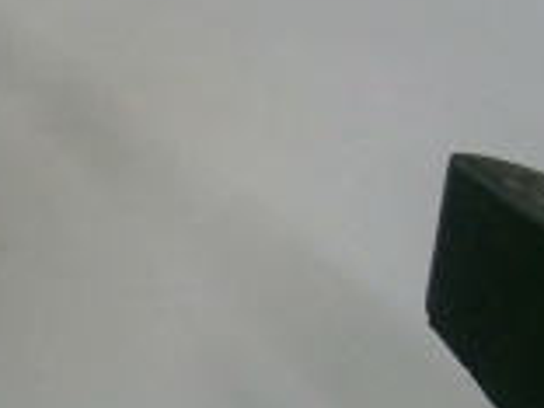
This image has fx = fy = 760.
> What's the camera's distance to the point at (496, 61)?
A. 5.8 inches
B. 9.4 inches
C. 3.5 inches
B
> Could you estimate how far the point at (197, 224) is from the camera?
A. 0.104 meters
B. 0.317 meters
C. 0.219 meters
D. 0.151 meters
C
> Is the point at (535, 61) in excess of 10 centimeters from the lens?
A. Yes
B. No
A
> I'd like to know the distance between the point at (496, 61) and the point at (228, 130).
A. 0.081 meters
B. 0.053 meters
A
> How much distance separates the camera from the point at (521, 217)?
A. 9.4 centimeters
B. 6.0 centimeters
A
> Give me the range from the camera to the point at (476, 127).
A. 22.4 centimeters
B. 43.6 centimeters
A
